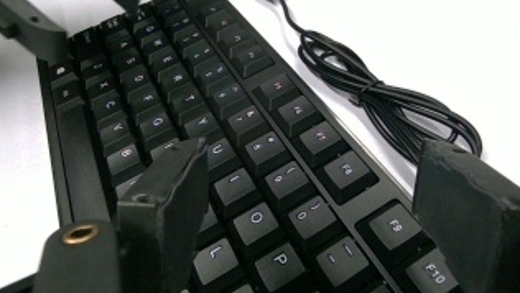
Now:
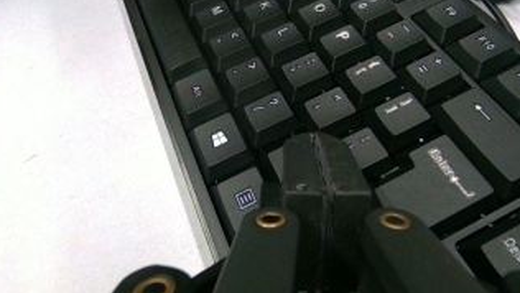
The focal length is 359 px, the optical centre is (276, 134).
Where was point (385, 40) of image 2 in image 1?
[326, 267]
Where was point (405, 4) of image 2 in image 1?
[348, 207]
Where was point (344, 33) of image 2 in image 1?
[281, 256]
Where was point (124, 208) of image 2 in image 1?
out of view
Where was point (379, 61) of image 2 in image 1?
out of view
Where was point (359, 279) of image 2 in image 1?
on the gripper
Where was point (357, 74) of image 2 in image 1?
out of view
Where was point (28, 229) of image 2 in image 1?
out of view
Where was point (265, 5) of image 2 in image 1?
hidden
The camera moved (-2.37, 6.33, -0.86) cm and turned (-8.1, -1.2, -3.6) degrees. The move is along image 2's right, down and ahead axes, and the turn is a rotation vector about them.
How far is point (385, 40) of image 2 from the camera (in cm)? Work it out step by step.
Match in image 1: (326, 267)
Lens distortion: small
With the camera's turn undone = (326, 267) rotated by (8.1, 1.2, 3.6) degrees = (325, 215)
Disparity in y = 215 - 40 = 175 px
Pixels from centre = 215 - 134 = 81 px
Depth = (focal length · move down - pixels from centre · move ahead) / disparity = (359 · 6.33 - 81 · (-0.86)) / 175 = (2272.47 - (-69.66)) / 175 = 2342.13 / 175 = 13.4 cm
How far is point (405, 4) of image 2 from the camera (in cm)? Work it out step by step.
Match in image 1: (348, 207)
Lens distortion: small
With the camera's turn undone = (348, 207) rotated by (8.1, 1.2, 3.6) degrees = (351, 160)
Disparity in y = 160 - 4 = 156 px
Pixels from centre = 160 - 134 = 26 px
Depth = (focal length · move down - pixels from centre · move ahead) / disparity = (359 · 6.33 - 26 · (-0.86)) / 156 = (2272.47 - (-22.36)) / 156 = 2294.83 / 156 = 14.7 cm
